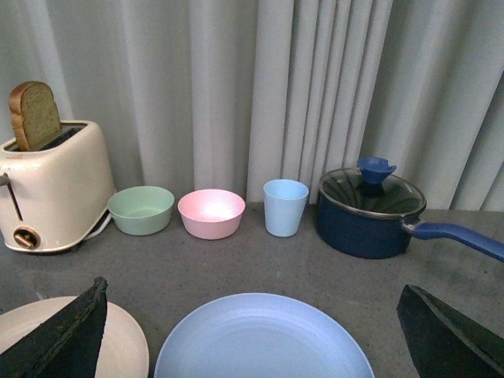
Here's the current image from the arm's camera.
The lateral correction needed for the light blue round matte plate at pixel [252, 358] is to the right.
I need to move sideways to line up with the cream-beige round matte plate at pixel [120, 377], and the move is 5 in to the left.
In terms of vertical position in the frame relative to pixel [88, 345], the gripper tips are further up.
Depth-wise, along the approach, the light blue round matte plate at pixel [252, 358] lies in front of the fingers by 8 in.
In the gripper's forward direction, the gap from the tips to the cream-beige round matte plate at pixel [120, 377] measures 6 in.
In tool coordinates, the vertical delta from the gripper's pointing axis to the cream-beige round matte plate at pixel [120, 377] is 10 in down.
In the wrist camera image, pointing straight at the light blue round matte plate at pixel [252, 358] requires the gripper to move down.
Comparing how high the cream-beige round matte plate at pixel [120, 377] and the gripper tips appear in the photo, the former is lower.
